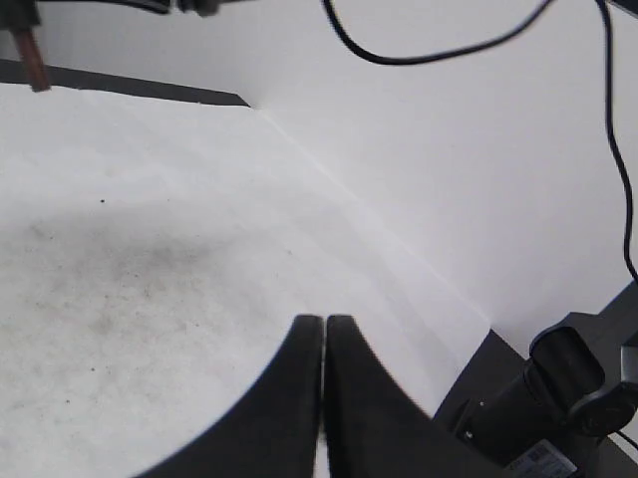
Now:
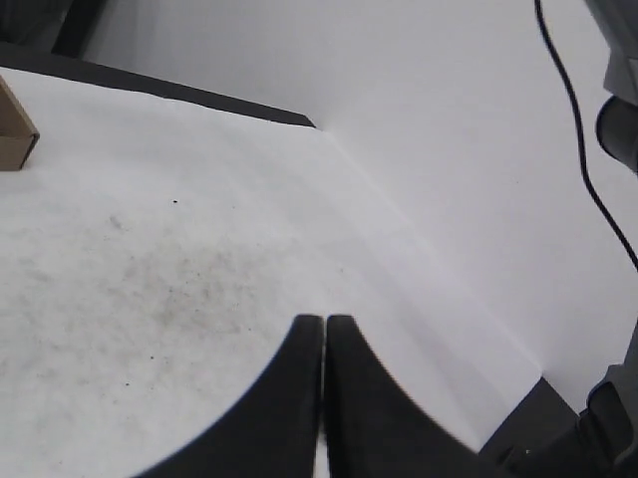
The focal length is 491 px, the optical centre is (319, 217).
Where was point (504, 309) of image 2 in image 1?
[451, 269]
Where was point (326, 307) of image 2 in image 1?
[277, 291]
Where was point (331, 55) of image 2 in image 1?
[257, 30]
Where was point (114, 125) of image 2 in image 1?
[25, 125]
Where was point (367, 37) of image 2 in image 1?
[291, 9]
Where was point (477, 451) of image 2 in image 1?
[434, 412]
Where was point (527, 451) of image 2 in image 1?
[482, 403]
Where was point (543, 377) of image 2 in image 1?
[492, 329]
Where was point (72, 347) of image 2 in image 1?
[1, 370]
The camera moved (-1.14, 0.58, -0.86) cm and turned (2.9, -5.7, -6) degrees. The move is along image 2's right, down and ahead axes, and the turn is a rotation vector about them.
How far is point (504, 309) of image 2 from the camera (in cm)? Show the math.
Same point in image 1: (451, 269)
Lens distortion: small
Without the rotation = (451, 269) rotated by (-2.9, 5.7, 6) degrees = (498, 313)
Parallax in x = 498 − 504 = -6 px, too small to triangulate
Estimated depth ≈ 77.3 cm
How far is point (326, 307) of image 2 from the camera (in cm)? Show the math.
Same point in image 1: (277, 291)
Lens distortion: small
Without the rotation = (277, 291) rotated by (-2.9, 5.7, 6) degrees = (317, 314)
Parallax in x = 317 − 326 = -9 px, too small to triangulate
Estimated depth ≈ 54.9 cm
